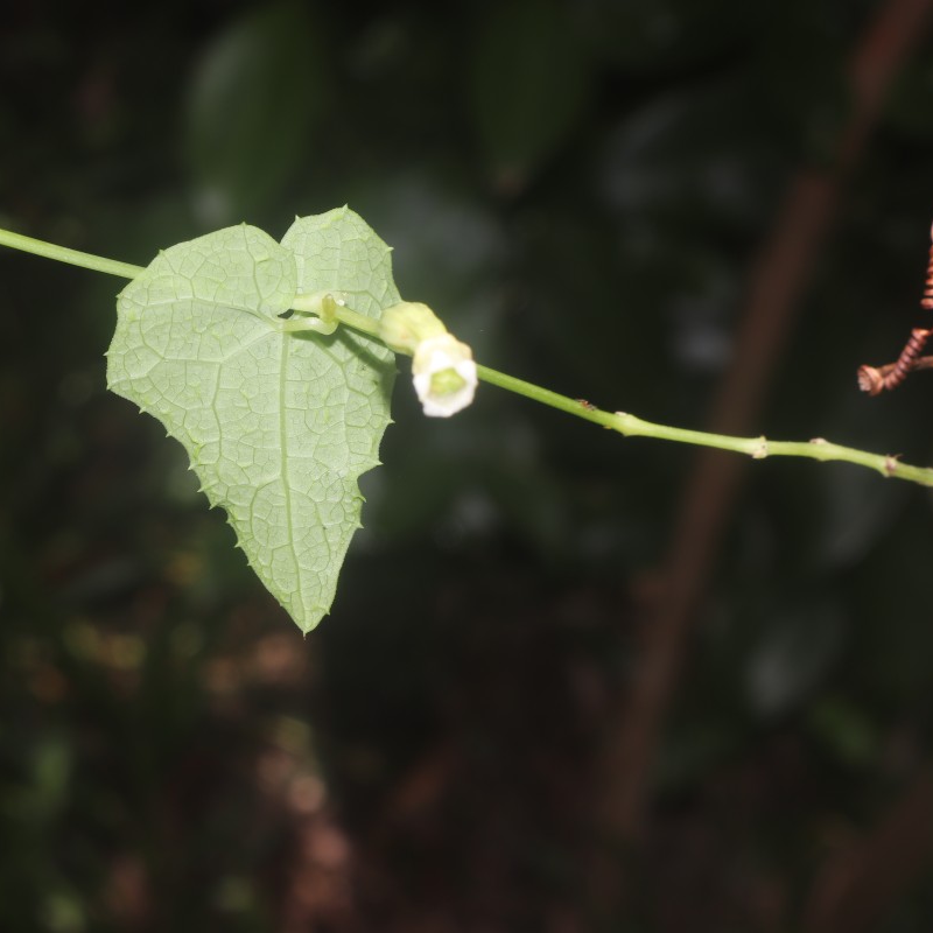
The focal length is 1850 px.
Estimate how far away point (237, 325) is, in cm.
23.7
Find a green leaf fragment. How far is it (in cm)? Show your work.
Location: (267, 387)
Edges: (233, 229), (314, 626)
Size in pixels = √((314 - 233)² + (626 - 229)²) = 405 px
Actual size ≈ 5.2 cm
Depth = focal length × actual size / size in pixels = 1850 × 5.2 / 405 = 23.8 cm
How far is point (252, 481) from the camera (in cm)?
23.8
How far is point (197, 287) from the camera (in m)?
0.233
